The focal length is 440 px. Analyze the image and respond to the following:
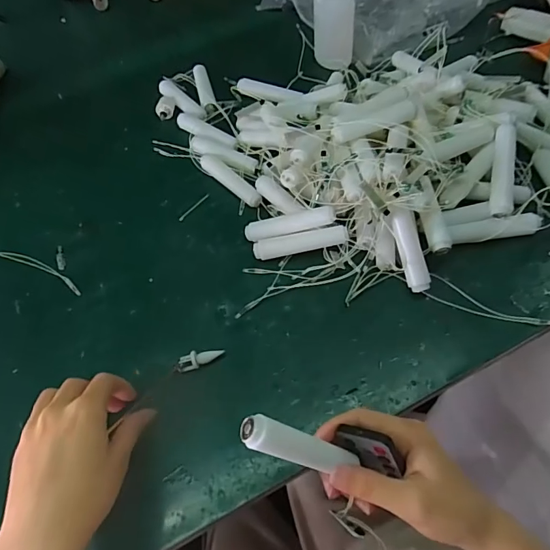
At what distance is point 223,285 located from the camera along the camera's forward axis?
419mm

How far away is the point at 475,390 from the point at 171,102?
0.653 metres

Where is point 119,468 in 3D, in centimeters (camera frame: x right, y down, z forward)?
(-10.5, 13.2, 30.0)

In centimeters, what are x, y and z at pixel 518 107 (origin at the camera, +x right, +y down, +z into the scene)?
(24.7, -17.0, 44.9)

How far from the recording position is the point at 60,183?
1.692ft

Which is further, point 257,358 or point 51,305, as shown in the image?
point 51,305

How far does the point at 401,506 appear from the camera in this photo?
266 millimetres

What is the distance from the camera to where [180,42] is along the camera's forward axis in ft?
2.103

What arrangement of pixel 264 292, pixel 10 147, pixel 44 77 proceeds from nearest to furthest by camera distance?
pixel 264 292 < pixel 10 147 < pixel 44 77

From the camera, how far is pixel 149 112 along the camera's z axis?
0.557 meters

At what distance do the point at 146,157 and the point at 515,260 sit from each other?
0.413 m

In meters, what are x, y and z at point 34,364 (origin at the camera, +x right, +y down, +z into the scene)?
(-0.217, 0.081, 0.400)

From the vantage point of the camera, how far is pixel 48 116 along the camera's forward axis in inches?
22.98

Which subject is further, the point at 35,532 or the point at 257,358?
the point at 257,358

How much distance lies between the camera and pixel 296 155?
414mm

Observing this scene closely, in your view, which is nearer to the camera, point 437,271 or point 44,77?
point 437,271

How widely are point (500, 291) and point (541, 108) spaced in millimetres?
210

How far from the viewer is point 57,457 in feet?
0.890

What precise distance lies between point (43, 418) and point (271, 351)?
175 mm

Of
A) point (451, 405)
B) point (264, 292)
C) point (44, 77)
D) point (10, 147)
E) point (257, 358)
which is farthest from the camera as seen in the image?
point (451, 405)

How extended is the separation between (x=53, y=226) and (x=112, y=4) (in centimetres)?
45.7

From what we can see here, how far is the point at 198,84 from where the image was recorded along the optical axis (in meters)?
0.569

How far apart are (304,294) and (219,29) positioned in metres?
0.468
